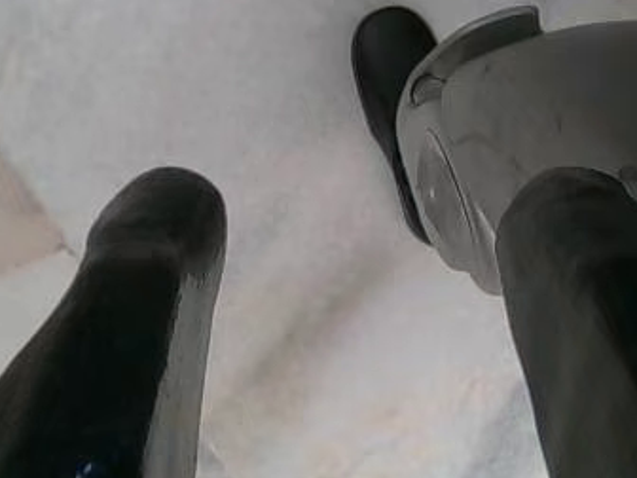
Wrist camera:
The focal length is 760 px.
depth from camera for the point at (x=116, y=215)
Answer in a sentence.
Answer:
Along the camera's viewing axis, the point at (x=116, y=215) is 9.0 centimeters out.
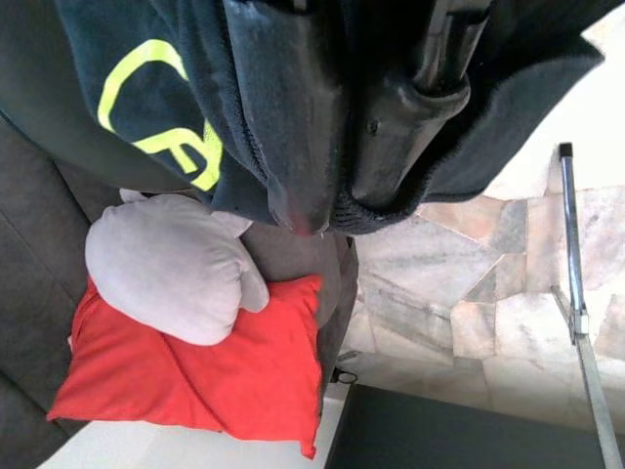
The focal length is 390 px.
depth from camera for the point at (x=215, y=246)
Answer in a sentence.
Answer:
Along the camera's viewing axis, the point at (x=215, y=246) is 59.9 centimeters out.
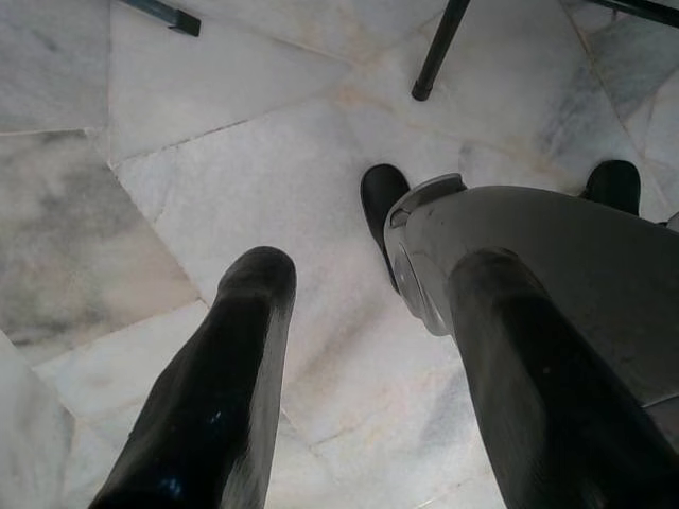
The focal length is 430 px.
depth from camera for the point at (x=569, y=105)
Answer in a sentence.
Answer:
Along the camera's viewing axis, the point at (x=569, y=105) is 55.8 centimeters out.
